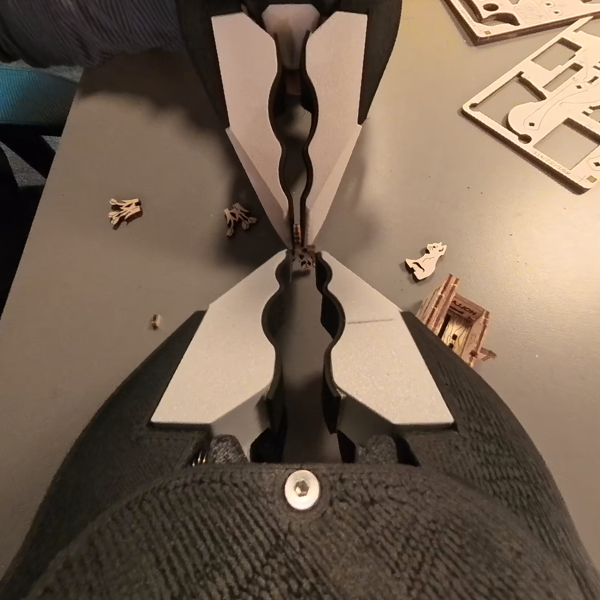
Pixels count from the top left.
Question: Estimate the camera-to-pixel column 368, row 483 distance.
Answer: 53mm

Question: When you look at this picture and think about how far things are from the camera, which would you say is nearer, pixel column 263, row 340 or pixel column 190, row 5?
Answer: Pixel column 263, row 340

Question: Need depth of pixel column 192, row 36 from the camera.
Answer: 117mm

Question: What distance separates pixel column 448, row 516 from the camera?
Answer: 49mm

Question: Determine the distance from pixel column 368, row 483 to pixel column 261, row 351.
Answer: 41mm

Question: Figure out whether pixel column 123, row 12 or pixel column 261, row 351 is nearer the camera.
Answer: Pixel column 261, row 351

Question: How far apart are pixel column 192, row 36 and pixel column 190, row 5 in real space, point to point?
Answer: 10mm

